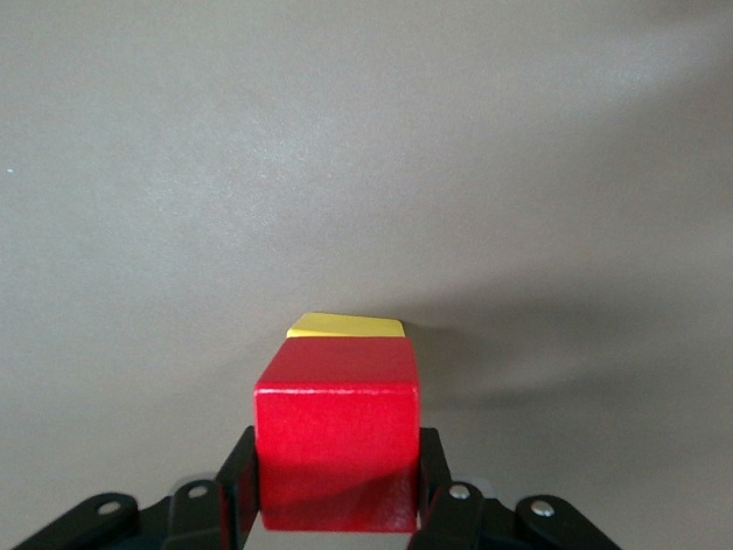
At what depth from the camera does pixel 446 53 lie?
0.218 meters

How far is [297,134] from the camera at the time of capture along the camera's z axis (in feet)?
0.733

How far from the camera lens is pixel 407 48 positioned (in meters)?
0.219

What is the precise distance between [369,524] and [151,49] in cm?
23.1

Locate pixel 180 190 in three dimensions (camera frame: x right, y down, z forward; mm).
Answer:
(-93, -42, 227)

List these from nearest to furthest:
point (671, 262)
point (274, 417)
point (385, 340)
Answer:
point (274, 417) → point (385, 340) → point (671, 262)

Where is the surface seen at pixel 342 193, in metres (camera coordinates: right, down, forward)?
(-0.012, -0.040, 0.225)

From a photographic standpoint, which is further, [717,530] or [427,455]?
[717,530]

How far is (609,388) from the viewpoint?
232 millimetres

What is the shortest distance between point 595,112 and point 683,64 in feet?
0.152

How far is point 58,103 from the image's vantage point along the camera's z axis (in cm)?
22.5

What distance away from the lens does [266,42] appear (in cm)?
22.0

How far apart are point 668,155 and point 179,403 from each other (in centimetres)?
27.8

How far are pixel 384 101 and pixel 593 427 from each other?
0.653 ft

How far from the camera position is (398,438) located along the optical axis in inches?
5.19

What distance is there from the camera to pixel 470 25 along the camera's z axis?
21.7cm

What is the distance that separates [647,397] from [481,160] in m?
0.150

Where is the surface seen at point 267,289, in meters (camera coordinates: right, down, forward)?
(-0.050, 0.007, 0.231)

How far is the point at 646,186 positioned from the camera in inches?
8.74

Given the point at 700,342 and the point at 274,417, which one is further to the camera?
the point at 700,342

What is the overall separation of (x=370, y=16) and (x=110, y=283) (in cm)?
18.6

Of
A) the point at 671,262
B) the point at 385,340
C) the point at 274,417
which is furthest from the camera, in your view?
the point at 671,262
